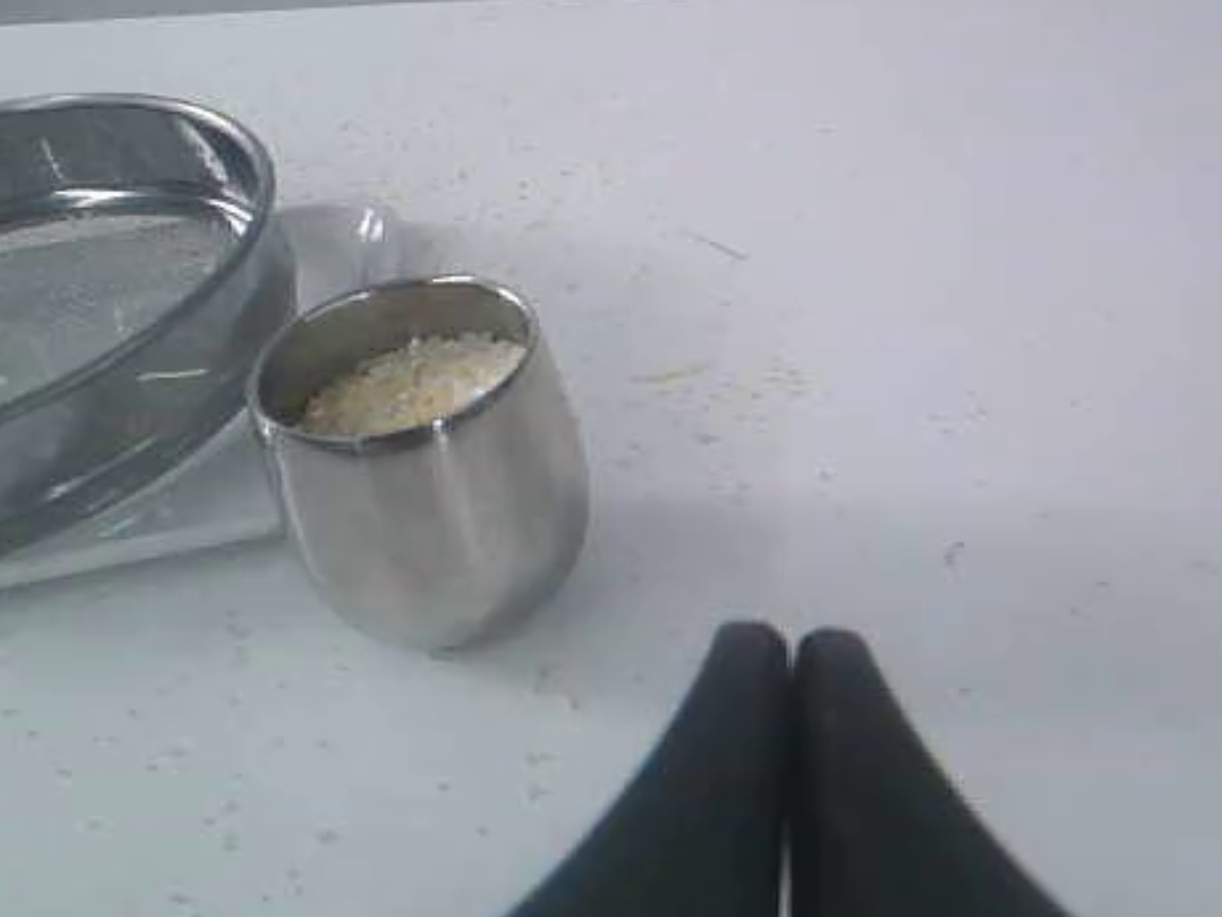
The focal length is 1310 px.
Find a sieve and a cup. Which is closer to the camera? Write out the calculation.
Sieve: pixel (94, 301), depth ≈ 48.5 cm
Cup: pixel (439, 474), depth ≈ 29.7 cm
Compare the depths: 29.7 < 48.5
Answer: cup
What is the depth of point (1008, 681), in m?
0.317
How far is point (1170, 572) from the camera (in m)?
0.341
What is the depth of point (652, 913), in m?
0.071
